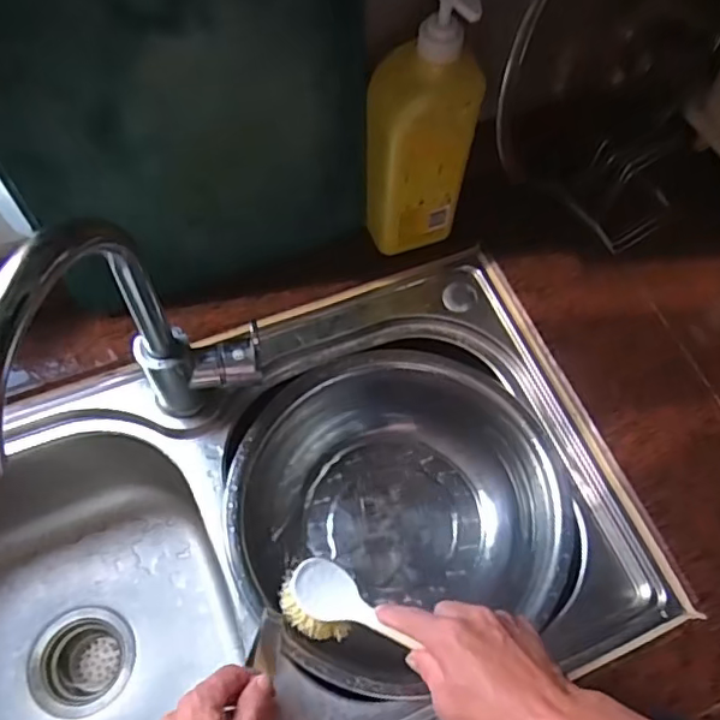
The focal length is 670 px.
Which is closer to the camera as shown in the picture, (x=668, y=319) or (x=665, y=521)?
(x=665, y=521)

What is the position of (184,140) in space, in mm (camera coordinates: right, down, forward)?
(-143, -179, 556)

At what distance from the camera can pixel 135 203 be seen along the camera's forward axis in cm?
57.9

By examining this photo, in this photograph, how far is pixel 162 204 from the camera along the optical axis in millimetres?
594

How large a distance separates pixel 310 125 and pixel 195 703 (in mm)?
457

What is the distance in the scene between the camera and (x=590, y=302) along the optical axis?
706 millimetres

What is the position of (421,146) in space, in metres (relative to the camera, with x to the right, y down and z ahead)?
(0.054, -0.187, 0.588)

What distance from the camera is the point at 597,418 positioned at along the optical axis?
0.642 meters

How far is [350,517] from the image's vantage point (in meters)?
0.697

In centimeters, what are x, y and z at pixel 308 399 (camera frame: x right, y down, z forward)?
(-5.2, 4.1, 68.5)

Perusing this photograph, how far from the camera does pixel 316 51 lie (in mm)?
524

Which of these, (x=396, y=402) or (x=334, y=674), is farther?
(x=396, y=402)

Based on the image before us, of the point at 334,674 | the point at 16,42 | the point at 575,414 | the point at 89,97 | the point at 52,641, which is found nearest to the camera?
the point at 16,42

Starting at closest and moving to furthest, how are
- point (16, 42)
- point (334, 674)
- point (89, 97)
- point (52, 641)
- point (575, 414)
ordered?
1. point (16, 42)
2. point (89, 97)
3. point (334, 674)
4. point (575, 414)
5. point (52, 641)

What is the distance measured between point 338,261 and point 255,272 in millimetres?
93

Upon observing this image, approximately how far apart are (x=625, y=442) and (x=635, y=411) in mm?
38

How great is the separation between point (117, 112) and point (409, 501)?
1.489ft

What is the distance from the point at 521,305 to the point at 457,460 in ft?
0.588

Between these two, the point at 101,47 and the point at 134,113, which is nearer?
the point at 101,47

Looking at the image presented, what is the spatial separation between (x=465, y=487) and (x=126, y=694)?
16.67 inches

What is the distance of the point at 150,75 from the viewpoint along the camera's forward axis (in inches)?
19.82

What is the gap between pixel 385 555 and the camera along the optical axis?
0.677 metres

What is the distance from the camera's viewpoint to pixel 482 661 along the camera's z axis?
0.428 meters
